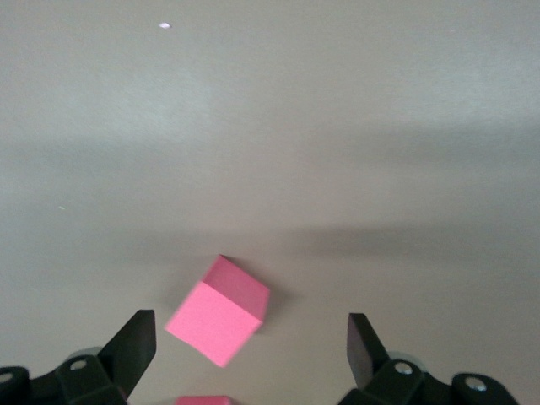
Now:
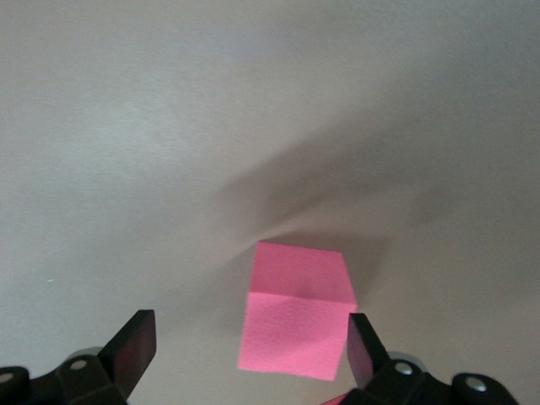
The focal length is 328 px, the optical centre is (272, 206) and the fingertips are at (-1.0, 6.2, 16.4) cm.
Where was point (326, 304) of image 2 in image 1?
[245, 313]
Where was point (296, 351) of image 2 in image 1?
[209, 335]
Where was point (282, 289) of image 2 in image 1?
[222, 291]
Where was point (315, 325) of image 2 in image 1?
[230, 323]
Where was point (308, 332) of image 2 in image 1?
[224, 326]
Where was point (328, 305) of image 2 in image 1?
[246, 314]
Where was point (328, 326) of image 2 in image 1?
[238, 328]
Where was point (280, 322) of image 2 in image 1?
[211, 311]
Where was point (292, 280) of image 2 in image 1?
[231, 288]
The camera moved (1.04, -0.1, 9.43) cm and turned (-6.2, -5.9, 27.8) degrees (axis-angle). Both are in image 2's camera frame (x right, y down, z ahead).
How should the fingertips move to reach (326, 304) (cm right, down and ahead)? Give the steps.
Match in image 1: (245, 313)
Lens distortion: small
Without the rotation = (245, 313) rotated by (6.2, 5.9, -27.8) degrees = (321, 269)
Parallax in y = 269 - 304 = -35 px
Pixels from centre = 269 - 206 = 63 px
Depth = (focal length * move down - pixels from centre * move ahead) / parallax = (328 * (-0.1) - 63 * 9.43) / (-35) = (-32.8 - 594.09) / (-35) = -626.89 / (-35) = 17.9 cm
Right of the camera = (x - centre x) * depth / focal length = (326 - 272) * 17.9 / 328 = 2.9 cm
Down from the camera = (y - centre y) * depth / focal length = (304 - 206) * 17.9 / 328 = 5.3 cm
From the fingertips = (right, down, depth) - fingertips = (2.9, 5.3, 17.9) - (-1.0, 6.2, 16.4) = (3.9, -0.9, 1.5) cm
If I closed now, would that point be between the fingertips? no
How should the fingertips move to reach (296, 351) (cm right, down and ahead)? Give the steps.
Match in image 1: (209, 335)
Lens distortion: small
Without the rotation = (209, 335) rotated by (6.2, 5.9, -27.8) degrees = (300, 302)
Parallax in y = 302 - 351 = -49 px
Pixels from centre = 302 - 206 = 96 px
Depth = (focal length * move down - pixels from centre * move ahead) / parallax = (328 * (-0.1) - 96 * 9.43) / (-49) = (-32.8 - 905.28) / (-49) = -938.08 / (-49) = 19.1 cm
Right of the camera = (x - centre x) * depth / focal length = (296 - 272) * 19.1 / 328 = 1.4 cm
Down from the camera = (y - centre y) * depth / focal length = (351 - 206) * 19.1 / 328 = 8.4 cm
From the fingertips = (right, down, depth) - fingertips = (1.4, 8.4, 19.1) - (-1.0, 6.2, 16.4) = (2.4, 2.2, 2.7) cm
If I closed now, would that point be between the fingertips? no
